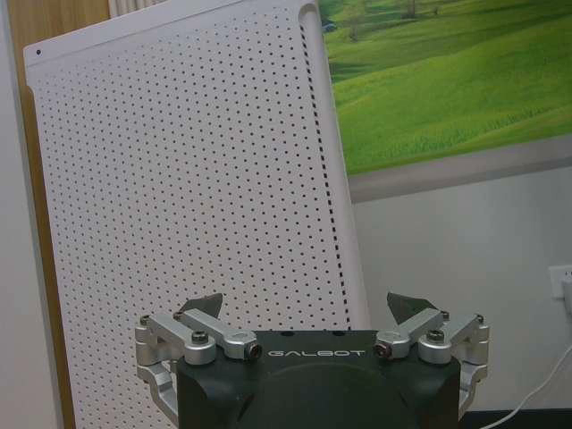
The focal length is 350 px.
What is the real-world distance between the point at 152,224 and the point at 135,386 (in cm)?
28.4

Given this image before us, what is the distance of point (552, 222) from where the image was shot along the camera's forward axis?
927 mm

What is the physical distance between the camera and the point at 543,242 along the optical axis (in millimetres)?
932

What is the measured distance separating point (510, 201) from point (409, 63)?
0.47 m

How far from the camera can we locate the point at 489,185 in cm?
96.0

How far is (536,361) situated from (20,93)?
4.544 feet

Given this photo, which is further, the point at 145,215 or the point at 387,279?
the point at 387,279

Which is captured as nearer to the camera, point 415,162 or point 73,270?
point 73,270

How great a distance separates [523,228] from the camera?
0.94 m

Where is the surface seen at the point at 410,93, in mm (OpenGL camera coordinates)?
(353, 363, -1002)

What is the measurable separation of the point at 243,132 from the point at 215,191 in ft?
0.34

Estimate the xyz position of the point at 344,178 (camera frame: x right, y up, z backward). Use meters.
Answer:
(0.091, 0.067, -0.561)

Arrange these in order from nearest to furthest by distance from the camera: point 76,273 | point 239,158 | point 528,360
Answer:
point 239,158
point 76,273
point 528,360

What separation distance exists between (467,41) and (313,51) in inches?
25.99

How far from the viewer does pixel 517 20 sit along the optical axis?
94.0 cm

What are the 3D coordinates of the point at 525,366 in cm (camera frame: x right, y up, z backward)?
(64.3, -39.6, -94.6)

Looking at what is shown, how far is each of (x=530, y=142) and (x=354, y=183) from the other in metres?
0.48

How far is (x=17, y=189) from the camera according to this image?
0.69 metres

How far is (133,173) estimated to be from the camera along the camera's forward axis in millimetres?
605

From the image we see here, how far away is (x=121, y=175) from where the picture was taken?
0.61m

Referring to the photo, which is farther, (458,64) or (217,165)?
(458,64)

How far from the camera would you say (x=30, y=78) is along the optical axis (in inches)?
25.68

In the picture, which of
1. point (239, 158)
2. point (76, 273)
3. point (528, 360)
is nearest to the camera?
point (239, 158)
